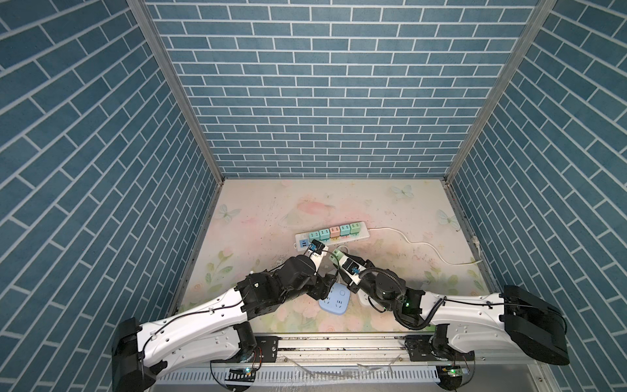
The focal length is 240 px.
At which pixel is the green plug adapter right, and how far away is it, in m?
(355, 228), 0.966 m
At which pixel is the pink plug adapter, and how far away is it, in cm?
(334, 232), 95.0 cm
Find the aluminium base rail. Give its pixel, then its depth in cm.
(313, 360), 74.4 cm
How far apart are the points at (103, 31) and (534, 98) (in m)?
1.25
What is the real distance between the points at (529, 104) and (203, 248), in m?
1.29
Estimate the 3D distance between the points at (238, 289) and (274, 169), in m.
0.80
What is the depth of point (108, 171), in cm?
62.0
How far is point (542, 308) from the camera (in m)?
0.46
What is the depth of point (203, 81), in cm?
89.9
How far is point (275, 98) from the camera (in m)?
0.95
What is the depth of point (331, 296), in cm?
83.2
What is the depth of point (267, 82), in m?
0.90
